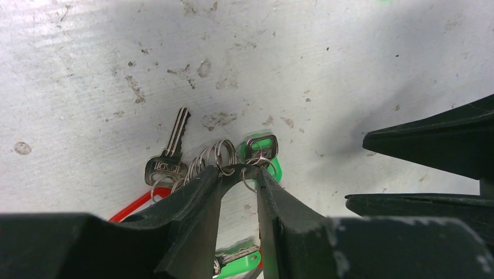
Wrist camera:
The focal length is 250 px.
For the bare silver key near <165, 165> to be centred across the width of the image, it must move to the right.
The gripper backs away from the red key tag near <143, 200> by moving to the right.
